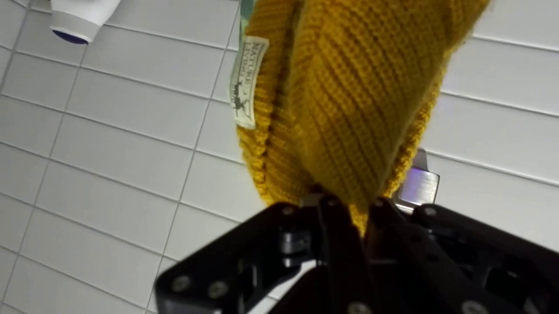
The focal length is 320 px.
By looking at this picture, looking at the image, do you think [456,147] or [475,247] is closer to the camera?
[475,247]

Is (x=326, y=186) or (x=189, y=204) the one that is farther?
(x=189, y=204)

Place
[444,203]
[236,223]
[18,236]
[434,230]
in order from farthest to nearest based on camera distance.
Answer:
1. [18,236]
2. [236,223]
3. [444,203]
4. [434,230]

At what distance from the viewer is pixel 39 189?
49.5 cm

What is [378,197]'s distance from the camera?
0.435 feet

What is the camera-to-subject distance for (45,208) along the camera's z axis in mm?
489

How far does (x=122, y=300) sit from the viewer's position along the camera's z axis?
45.3 centimetres

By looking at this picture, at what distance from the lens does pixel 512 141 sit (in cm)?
36.1

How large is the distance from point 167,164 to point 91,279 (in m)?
0.202

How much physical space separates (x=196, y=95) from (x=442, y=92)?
0.322m

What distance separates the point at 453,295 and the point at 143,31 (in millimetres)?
527

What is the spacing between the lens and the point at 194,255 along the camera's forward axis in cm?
9.5

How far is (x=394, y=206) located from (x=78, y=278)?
20.01 inches

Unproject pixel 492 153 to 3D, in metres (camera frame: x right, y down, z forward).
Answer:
(0.241, -0.004, 0.364)

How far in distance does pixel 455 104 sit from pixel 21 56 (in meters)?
0.654

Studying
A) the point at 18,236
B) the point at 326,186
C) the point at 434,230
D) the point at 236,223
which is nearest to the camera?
the point at 434,230

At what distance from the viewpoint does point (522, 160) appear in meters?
0.357

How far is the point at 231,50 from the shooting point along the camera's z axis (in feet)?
1.488

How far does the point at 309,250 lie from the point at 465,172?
12.49 inches

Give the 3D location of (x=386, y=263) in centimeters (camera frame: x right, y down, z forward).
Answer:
(3.2, 3.2, 9.7)

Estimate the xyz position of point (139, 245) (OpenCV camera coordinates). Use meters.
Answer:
(-0.199, 0.125, 0.452)

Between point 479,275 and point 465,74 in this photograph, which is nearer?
point 479,275

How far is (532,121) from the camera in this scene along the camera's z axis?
35.9cm
